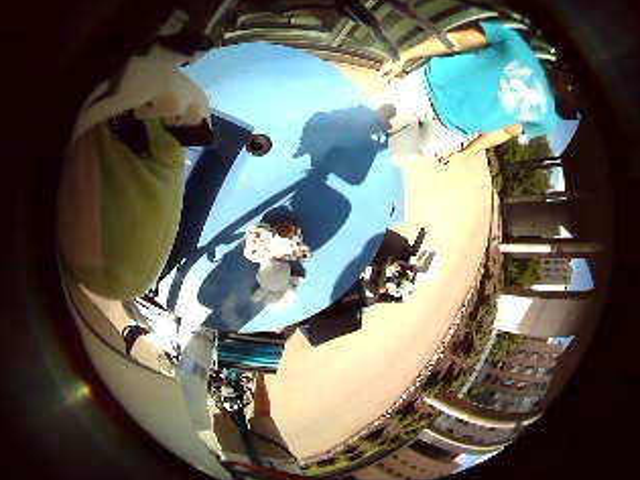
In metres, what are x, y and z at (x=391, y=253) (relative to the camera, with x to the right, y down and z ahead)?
(0.759, 0.158, 1.555)

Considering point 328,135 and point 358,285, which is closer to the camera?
point 328,135

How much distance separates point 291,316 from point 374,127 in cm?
77.8

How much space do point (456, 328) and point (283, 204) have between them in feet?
17.399

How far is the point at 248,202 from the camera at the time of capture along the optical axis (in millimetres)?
377

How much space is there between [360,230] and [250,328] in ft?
1.544

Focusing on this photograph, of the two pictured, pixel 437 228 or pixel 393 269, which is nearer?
pixel 393 269

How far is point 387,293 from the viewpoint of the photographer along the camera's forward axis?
4.392ft

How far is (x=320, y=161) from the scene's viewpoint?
441 millimetres

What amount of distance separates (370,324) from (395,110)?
2017mm

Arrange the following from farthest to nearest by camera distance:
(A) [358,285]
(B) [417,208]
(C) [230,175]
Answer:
(B) [417,208] → (A) [358,285] → (C) [230,175]

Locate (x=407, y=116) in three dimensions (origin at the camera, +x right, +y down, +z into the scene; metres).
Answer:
(0.381, -0.534, 0.474)

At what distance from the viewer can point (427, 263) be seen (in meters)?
1.451

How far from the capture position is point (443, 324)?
271.8 cm

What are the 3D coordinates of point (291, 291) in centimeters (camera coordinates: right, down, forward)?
(-7.2, 13.2, 38.4)

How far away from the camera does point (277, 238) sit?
34.8cm

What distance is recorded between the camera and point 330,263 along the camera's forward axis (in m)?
0.489

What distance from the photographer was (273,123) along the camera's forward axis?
1.204ft

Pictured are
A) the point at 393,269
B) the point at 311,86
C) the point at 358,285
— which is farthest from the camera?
the point at 393,269

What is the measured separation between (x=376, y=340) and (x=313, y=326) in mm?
1516

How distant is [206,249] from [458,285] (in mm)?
4474

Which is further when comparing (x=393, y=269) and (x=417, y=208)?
(x=417, y=208)

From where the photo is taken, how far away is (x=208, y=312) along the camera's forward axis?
0.358m
